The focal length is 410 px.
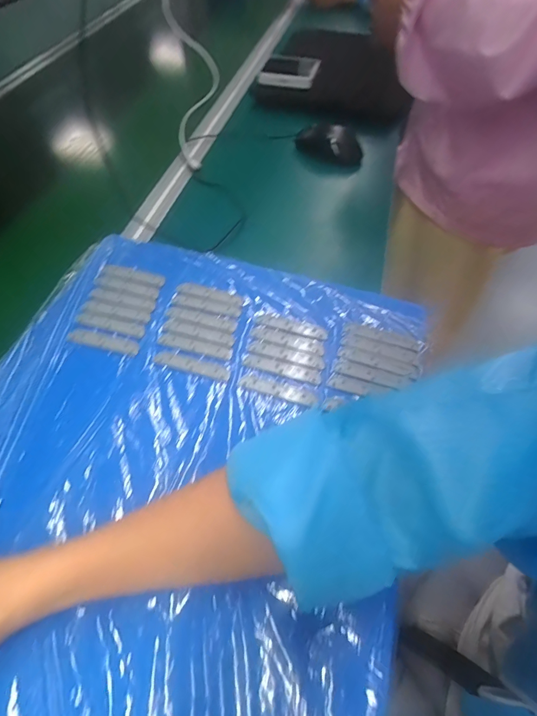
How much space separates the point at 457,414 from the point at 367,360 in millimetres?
178

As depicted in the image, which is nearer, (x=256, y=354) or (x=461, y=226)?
(x=256, y=354)

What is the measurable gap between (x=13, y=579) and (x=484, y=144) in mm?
713

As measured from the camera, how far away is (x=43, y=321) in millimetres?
427

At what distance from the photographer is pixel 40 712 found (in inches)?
10.04

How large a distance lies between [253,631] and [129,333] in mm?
293

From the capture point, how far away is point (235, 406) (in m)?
0.376

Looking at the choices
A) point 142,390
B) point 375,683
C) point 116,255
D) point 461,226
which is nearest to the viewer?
point 375,683

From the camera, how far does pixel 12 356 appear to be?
407 mm

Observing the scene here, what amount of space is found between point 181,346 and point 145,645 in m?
0.252

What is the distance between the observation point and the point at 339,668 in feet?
0.873

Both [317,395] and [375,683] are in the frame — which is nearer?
[375,683]

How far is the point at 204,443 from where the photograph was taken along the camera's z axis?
35.2 cm

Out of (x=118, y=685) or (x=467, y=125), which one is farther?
(x=467, y=125)

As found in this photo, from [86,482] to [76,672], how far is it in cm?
12.7

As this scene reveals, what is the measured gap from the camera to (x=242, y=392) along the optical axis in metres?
0.386

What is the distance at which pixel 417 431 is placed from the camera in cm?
24.1

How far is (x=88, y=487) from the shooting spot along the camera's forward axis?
33.2 centimetres

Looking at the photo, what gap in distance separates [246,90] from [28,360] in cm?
67.9

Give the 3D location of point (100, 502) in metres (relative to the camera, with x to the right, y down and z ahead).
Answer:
(-0.134, 0.115, 0.323)

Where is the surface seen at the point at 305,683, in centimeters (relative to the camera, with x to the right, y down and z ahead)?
(2.4, 21.1, 26.3)

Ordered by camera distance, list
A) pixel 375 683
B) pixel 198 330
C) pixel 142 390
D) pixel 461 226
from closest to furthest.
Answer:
pixel 375 683 < pixel 142 390 < pixel 198 330 < pixel 461 226

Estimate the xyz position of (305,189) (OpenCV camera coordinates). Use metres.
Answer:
(0.059, -0.271, 0.652)
